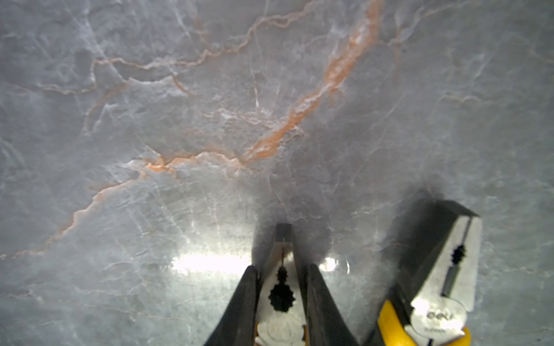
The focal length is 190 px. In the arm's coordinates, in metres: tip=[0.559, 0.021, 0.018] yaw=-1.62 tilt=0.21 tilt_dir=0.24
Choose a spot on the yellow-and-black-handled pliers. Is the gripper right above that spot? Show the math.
Yellow-and-black-handled pliers: at (280, 287)
Where the gripper would land: (279, 278)
Gap right in the image: about 0.001 m
Gap up in the image: about 0.006 m (as if seen from straight overhead; perspective puts the point's pixel below the landing spot)
Image right, in the arm's axes = (cos(yaw), sin(yaw)) = (cos(-1.62), sin(-1.62)) = (-0.049, -0.999)
Image up, in the arm's axes = (-sin(yaw), cos(yaw)) = (0.999, -0.049)
Move = gap right * image right + gap up * image up = 0.001 * (-0.049, -0.999) + 0.006 * (0.999, -0.049) = (0.006, -0.001) m
Goal = tip + move = (0.559, 0.021) + (0.006, -0.001) = (0.565, 0.020) m
Length of the move = sqrt(0.006^2 + (-0.001)^2) = 0.006 m
Lined up (within 0.02 m)? 0.006 < 0.02, so yes
